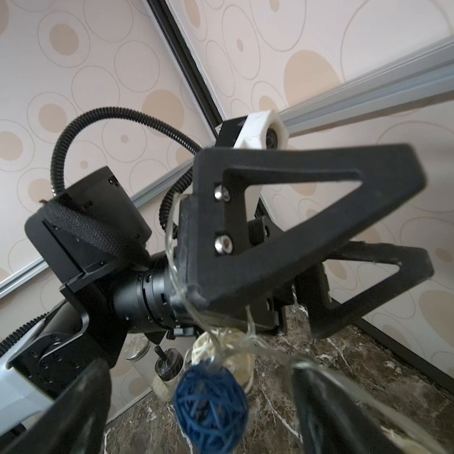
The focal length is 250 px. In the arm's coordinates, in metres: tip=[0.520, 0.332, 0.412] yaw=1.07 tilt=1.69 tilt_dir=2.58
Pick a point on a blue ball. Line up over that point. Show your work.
Blue ball: at (209, 405)
Where the gripper would land: (205, 373)
Gap right in the picture: about -0.002 m
Gap up in the picture: about -0.008 m
Picture right, in the arm's axes = (cos(yaw), sin(yaw)) = (cos(1.07), sin(1.07)) = (0.480, 0.877)
Picture up, in the arm's axes = (-sin(yaw), cos(yaw)) = (-0.877, 0.480)
Move = gap right * picture right + gap up * picture up = -0.002 * (0.480, 0.877) + (-0.008) * (-0.877, 0.480) = (0.006, -0.006) m
Goal = tip + move = (0.520, 0.332) + (0.006, -0.006) = (0.526, 0.326) m
Length of the move = sqrt(0.006^2 + (-0.006)^2) = 0.008 m
Already lined up (within 0.02 m)? 0.008 < 0.02, so yes
